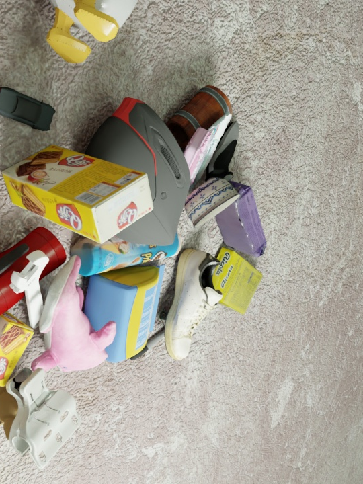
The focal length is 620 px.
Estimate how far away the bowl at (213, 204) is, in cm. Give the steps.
Edge pixels: (187, 216), (231, 183)
Actual size ≈ 11.1 cm
Apparent size = √((231 − 187)² + (216 − 183)²) = 55 px
Distance from the camera = focal length × actual size / apparent size = 620 × 11.1 / 55 = 125.1 cm
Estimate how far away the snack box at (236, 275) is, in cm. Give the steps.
Edge pixels: (243, 257), (221, 303)
Actual size ≈ 12.3 cm
Apparent size = √((243 − 221)² + (303 − 257)²) = 51 px
Distance from the camera = focal length × actual size / apparent size = 620 × 12.3 / 51 = 149.5 cm
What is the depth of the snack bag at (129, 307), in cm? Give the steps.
Edge pixels: (122, 268), (122, 361)
Actual size ≈ 18.5 cm
Apparent size = 361 − 268 = 93 px
Distance from the camera = focal length × actual size / apparent size = 620 × 18.5 / 93 = 123.3 cm
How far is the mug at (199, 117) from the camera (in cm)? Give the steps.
Edge pixels: (172, 135), (224, 94)
Actual size ≈ 12.9 cm
Apparent size = √((224 − 172)² + (135 − 94)²) = 66 px
Distance from the camera = focal length × actual size / apparent size = 620 × 12.9 / 66 = 121.2 cm
